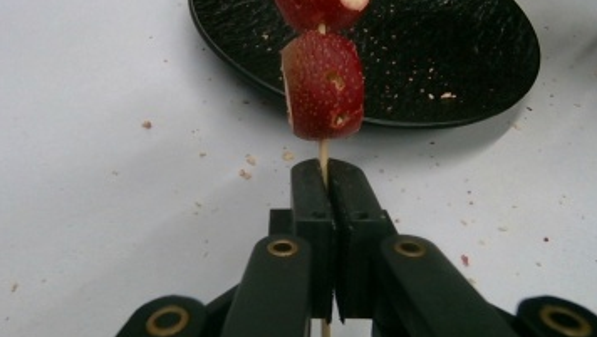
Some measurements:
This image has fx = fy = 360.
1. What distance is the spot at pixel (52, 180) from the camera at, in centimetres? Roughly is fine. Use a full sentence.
The spot at pixel (52, 180) lies at roughly 15 cm from the camera.
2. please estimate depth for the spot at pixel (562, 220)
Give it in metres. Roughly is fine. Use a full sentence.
The spot at pixel (562, 220) appears at a camera distance of 0.17 m.
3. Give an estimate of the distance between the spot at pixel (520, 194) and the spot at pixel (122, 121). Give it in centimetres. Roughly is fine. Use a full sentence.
The real-world distance between the spot at pixel (520, 194) and the spot at pixel (122, 121) is approximately 19 cm.
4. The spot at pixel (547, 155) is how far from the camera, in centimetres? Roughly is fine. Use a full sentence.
The range from the camera to the spot at pixel (547, 155) is 19 cm.
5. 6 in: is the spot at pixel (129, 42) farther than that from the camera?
yes
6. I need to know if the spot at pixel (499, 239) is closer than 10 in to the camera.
yes
